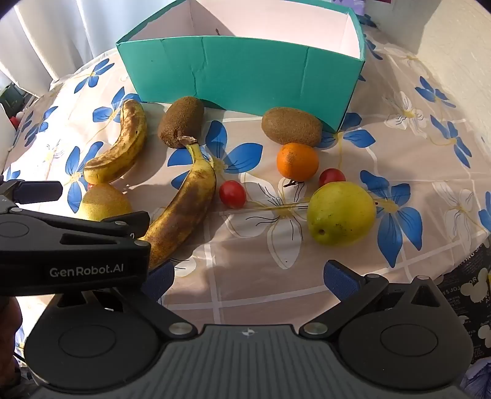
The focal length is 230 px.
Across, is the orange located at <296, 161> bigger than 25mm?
yes
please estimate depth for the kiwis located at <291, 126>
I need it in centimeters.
about 22.4cm
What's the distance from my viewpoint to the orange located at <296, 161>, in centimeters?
about 20.7cm
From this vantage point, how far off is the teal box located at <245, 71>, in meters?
about 0.210m
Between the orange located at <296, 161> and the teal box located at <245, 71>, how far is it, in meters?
about 0.111m
